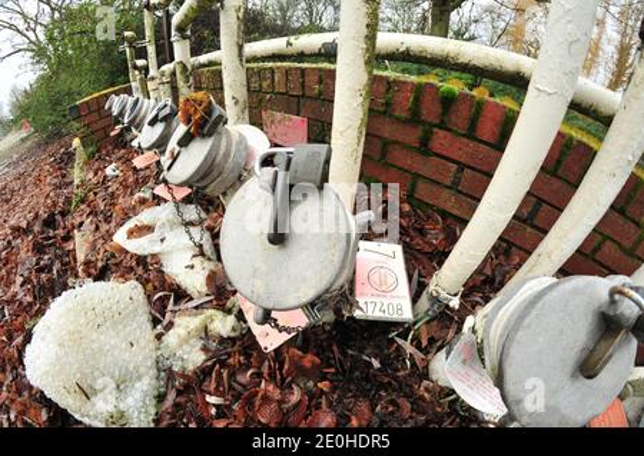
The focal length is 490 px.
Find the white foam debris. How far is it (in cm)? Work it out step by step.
Location: (98, 355)
Edge pixels: (79, 288), (118, 425)
Apparent span = √((118 − 79)² + (425 − 288)²) = 142 px
Real span ≈ 16.3 cm
Depth = focal length × real span / apparent span = 490 × 16.3 / 142 = 56.2 cm
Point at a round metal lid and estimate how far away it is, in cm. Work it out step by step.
Location: (561, 356)
Edge pixels: (540, 425), (586, 276)
Apparent span = √((586 − 540)² + (425 − 276)²) = 156 px
Real span ≈ 11.4 cm
Depth = focal length × real span / apparent span = 490 × 11.4 / 156 = 35.8 cm
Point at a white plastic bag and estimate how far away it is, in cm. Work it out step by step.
Location: (173, 245)
Edge pixels: (138, 215), (208, 275)
Apparent span = √((208 − 138)² + (275 − 215)²) = 92 px
Real span ≈ 13.1 cm
Depth = focal length × real span / apparent span = 490 × 13.1 / 92 = 69.8 cm
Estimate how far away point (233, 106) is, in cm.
66.1
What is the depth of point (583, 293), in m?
0.351
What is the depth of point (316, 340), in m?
0.569
